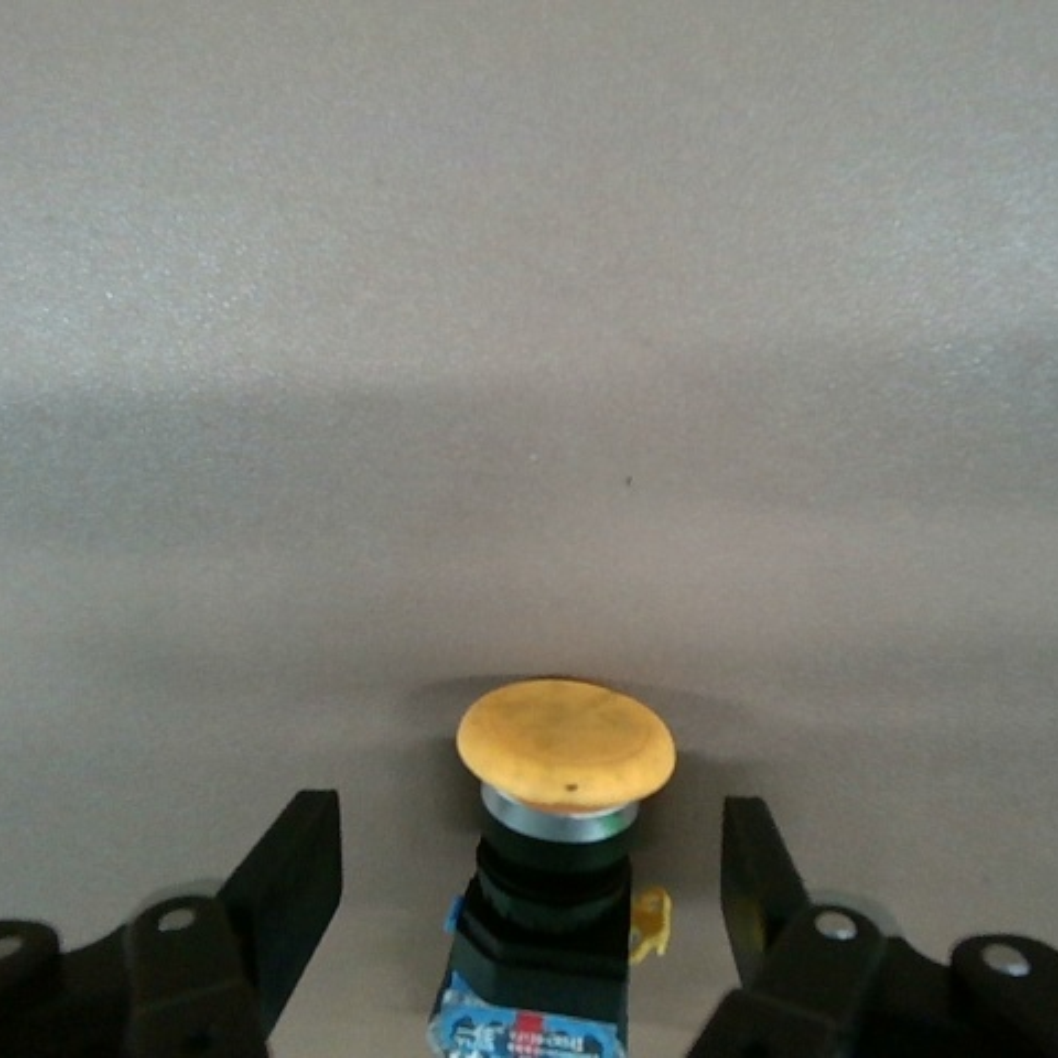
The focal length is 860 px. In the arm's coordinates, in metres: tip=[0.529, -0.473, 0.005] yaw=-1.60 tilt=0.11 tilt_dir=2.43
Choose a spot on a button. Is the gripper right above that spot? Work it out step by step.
Button: at (560, 884)
Going straight down, the gripper lands at: (530, 861)
Gap right in the image ≈ 0.007 m
Gap up in the image ≈ 0.004 m
Image right, in the arm's axes = (cos(yaw), sin(yaw)) = (cos(-1.60), sin(-1.60)) = (-0.029, -1.000)
Image up, in the arm's axes = (-sin(yaw), cos(yaw)) = (1.000, -0.029)
Move = gap right · image right + gap up · image up = 0.007 · (-0.029, -1.000) + 0.004 · (1.000, -0.029) = (0.004, -0.007) m
New position = tip + move = (0.529, -0.473) + (0.004, -0.007) = (0.533, -0.480) m
Distance to move = √(0.004² + (-0.007)²) = 0.008 m
Lined up (within 0.02 m)? 0.008 < 0.02, so yes
